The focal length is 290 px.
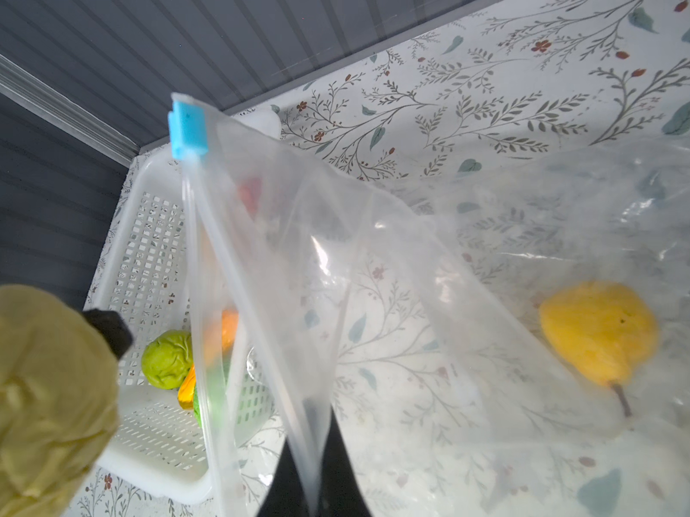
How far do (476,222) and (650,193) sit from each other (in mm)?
117

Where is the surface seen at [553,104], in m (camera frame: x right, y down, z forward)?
(0.196, -0.137, 0.294)

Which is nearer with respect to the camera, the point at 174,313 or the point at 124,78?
the point at 174,313

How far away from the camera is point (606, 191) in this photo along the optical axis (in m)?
0.258

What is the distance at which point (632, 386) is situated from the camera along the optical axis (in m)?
0.219

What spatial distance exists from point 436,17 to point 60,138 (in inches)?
30.19

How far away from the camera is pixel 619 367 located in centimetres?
20.7

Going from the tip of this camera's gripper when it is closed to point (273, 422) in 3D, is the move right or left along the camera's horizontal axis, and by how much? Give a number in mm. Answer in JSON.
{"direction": "left", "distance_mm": 69}

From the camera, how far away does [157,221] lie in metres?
0.408

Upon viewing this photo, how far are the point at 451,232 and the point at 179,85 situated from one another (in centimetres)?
56.1

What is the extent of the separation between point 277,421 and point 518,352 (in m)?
0.243

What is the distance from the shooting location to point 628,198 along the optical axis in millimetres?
251

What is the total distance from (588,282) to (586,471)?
12.2 cm

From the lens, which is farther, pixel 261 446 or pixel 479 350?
pixel 261 446

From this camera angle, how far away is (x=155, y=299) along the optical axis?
0.394 metres

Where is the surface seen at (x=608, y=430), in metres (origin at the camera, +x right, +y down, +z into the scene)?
(0.174, 0.107, 0.217)

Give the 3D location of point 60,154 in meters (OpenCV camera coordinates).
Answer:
(-0.621, -0.212, 0.564)

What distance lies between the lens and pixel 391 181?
0.342 metres

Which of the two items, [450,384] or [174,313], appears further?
[174,313]

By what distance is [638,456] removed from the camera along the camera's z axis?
0.685ft

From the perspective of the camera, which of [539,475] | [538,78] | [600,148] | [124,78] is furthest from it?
[124,78]

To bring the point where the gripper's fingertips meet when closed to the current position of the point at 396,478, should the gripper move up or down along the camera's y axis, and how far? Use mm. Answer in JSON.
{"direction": "down", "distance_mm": 126}

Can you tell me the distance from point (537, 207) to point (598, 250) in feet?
0.171

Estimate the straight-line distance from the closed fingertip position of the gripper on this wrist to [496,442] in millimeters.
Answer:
206

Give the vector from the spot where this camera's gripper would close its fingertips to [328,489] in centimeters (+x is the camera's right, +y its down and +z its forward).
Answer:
(0.7, -0.3, -3.3)

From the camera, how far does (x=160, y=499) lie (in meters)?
0.343

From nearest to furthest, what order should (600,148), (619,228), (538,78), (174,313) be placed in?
(619,228) < (600,148) < (538,78) < (174,313)
